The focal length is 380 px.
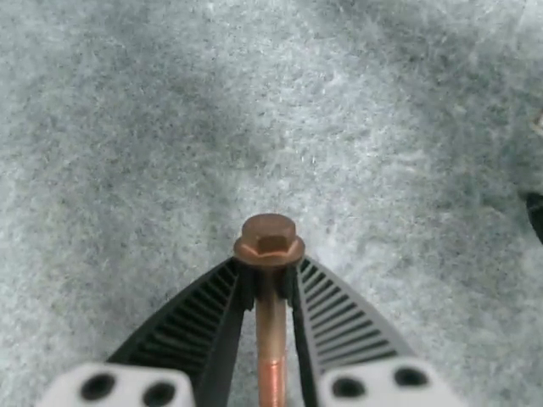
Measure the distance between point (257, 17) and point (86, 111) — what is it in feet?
0.345

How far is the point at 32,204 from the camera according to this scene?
0.672 ft

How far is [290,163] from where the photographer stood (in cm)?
19.9

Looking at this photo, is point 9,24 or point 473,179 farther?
point 9,24

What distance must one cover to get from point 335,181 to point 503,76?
0.101 meters

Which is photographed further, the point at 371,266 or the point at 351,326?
the point at 371,266

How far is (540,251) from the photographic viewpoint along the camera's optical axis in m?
0.189

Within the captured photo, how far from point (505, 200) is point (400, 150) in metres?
0.057

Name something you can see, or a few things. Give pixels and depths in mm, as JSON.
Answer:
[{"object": "copper bolt", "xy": [269, 240], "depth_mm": 116}]

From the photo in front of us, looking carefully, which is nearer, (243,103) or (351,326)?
(351,326)

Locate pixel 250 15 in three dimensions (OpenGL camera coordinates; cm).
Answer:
(-1.1, 10.1, -20.6)

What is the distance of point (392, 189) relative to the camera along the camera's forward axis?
19.5 cm

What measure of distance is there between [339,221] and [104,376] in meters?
0.140

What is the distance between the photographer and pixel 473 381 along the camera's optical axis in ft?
0.609

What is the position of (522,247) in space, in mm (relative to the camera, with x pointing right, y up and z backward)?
(124, -22, -190)

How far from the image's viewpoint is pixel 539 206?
0.187m

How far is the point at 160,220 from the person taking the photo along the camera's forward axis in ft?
0.657

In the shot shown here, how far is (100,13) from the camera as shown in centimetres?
21.1
